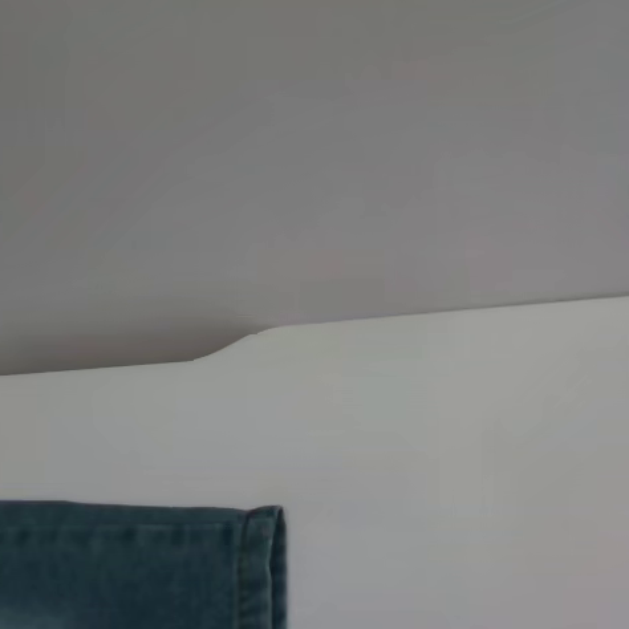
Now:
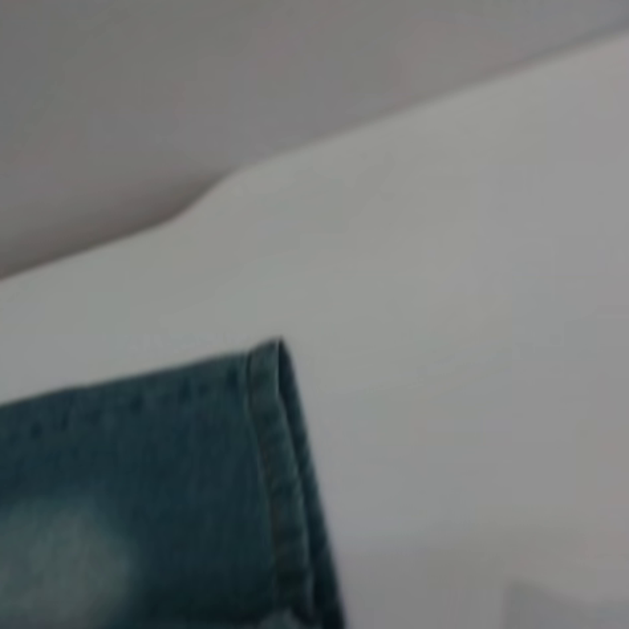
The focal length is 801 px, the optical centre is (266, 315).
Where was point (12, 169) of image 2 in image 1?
[70, 284]
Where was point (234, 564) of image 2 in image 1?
out of view
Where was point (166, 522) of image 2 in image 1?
out of view
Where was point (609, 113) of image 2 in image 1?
[617, 379]
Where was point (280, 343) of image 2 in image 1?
[279, 512]
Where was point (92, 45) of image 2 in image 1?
[181, 207]
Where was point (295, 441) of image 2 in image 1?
[275, 614]
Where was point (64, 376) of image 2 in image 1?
[62, 487]
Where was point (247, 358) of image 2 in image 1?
[245, 518]
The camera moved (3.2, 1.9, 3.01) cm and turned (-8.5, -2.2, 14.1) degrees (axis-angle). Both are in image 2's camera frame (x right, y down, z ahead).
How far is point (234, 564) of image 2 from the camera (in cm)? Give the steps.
Match in image 1: out of view, so can't triangulate
Depth ≈ 33.7 cm
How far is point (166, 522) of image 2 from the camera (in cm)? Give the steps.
Match in image 1: out of view, so can't triangulate
Depth ≈ 36.2 cm
